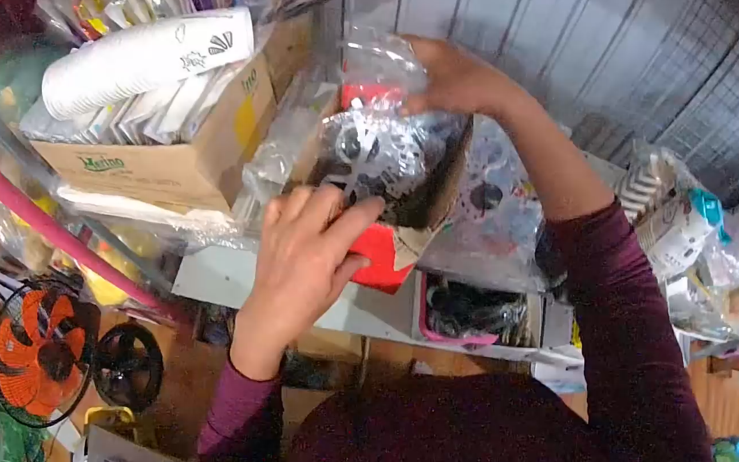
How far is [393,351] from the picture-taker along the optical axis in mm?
1466

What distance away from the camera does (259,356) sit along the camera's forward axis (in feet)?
0.91

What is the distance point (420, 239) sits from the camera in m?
0.28

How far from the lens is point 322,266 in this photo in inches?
10.13

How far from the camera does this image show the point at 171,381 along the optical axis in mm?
1229

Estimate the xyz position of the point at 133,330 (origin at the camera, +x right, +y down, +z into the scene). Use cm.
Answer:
(-104.9, 42.0, 126.6)

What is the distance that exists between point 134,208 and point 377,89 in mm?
339

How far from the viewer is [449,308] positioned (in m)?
0.65

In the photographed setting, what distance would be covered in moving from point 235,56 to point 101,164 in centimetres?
19.4

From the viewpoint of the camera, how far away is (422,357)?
4.633ft

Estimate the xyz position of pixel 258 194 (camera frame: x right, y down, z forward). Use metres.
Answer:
(-0.127, -0.044, 0.391)

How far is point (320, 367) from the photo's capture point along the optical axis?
1011mm

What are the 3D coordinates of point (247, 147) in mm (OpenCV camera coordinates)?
(-137, -97, 378)

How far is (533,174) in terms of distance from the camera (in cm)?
30.4
